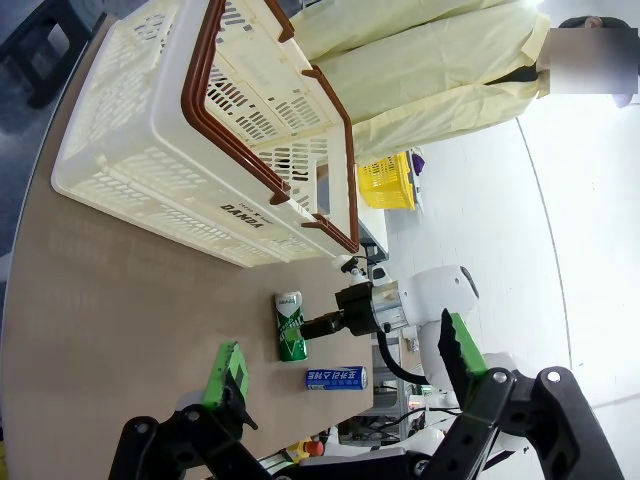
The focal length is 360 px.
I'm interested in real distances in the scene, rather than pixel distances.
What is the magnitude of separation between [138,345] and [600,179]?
499.8 centimetres

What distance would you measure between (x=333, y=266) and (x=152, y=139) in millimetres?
819

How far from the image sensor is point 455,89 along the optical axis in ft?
2.42

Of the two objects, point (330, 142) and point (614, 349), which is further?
point (614, 349)

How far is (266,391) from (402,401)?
7.152 feet

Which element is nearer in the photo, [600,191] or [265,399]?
[265,399]

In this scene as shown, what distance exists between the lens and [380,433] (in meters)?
2.67

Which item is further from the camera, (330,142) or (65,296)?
(330,142)

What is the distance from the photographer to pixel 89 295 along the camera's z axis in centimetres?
33.0

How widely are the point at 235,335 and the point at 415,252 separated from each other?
14.109ft

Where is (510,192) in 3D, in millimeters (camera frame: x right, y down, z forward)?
(2410, -682, 4161)

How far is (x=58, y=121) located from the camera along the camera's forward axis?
30.3 cm

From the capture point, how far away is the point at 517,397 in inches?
3.54

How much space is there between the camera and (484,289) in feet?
13.43

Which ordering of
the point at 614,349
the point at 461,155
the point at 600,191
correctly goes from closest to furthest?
the point at 614,349
the point at 600,191
the point at 461,155

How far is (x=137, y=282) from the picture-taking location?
0.40 meters

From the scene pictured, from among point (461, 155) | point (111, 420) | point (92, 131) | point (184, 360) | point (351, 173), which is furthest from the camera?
point (461, 155)

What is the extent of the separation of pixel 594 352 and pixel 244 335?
4.39m

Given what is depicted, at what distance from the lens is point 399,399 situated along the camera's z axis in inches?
99.09

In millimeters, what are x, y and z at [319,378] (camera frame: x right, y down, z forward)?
(-4, 289, 756)

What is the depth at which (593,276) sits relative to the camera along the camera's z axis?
3442 mm

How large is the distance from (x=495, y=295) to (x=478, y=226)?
0.90m

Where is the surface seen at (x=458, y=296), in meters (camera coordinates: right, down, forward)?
(0.225, 0.083, 0.562)
